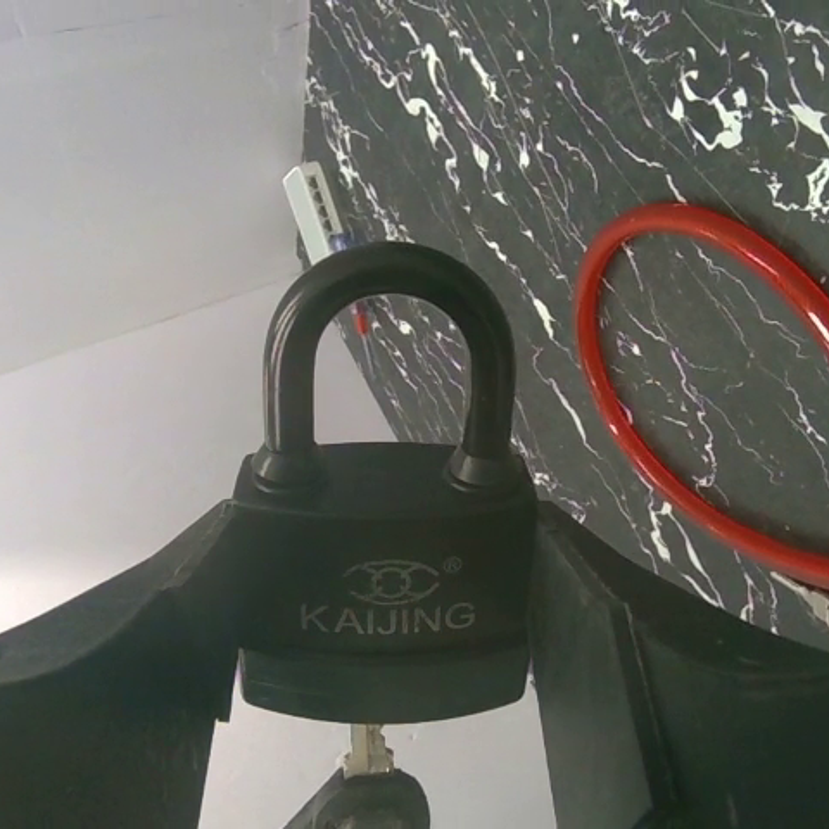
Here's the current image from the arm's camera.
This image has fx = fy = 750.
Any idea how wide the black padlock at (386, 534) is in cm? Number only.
5.3
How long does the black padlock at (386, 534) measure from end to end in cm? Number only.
8.7
